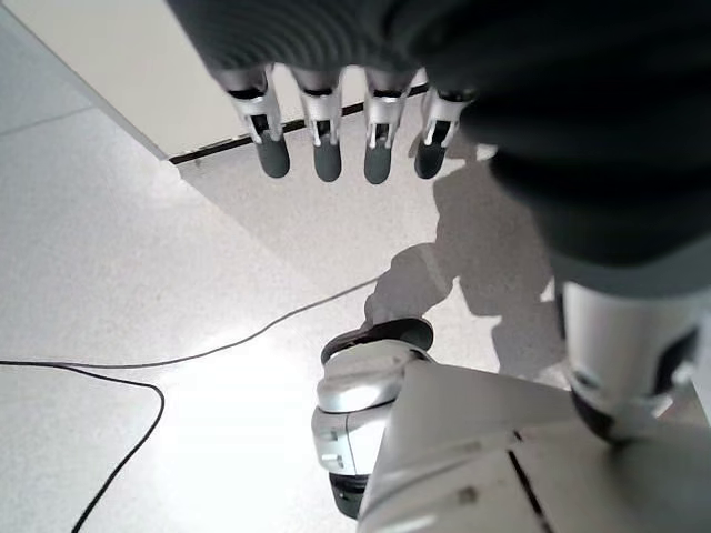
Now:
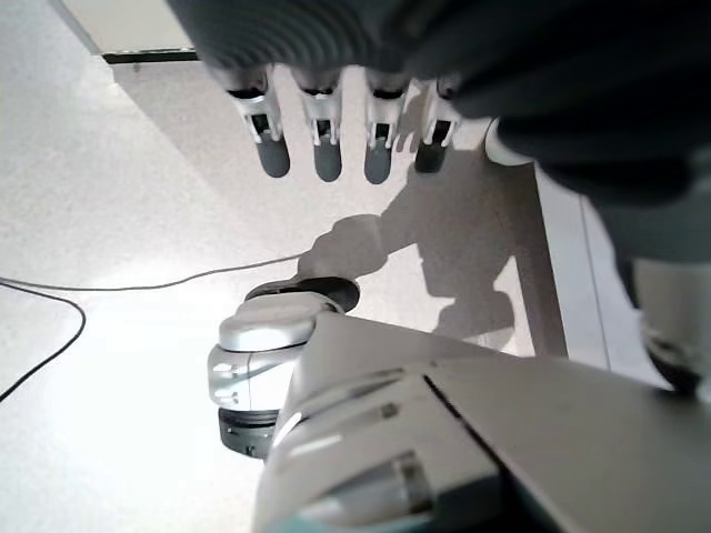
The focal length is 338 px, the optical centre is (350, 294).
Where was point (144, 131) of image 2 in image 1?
[212, 216]
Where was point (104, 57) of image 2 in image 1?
[171, 160]
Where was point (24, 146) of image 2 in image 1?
[116, 249]
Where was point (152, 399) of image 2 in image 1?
[250, 466]
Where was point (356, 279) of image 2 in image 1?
[423, 316]
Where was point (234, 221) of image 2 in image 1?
[300, 281]
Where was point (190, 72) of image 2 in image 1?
[242, 156]
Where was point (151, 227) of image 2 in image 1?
[228, 300]
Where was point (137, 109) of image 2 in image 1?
[202, 198]
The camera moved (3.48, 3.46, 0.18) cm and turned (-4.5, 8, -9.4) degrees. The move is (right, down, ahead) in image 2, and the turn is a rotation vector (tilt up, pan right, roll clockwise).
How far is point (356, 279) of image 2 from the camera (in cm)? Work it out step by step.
Match in image 1: (423, 316)
Lens distortion: small
Corrected for the turn = (423, 316) rotated by (4.5, -8, 9.4) degrees = (372, 297)
Shift in y = 297 - 279 = 18 px
Pixels from centre = 297 - 294 = 3 px
Depth = (focal length * move down - pixels from centre * move ahead) / shift = (338 * 3.46 - 3 * 0.18) / 18 = (1169.48 - 0.54) / 18 = 1168.94 / 18 = 64.9 cm
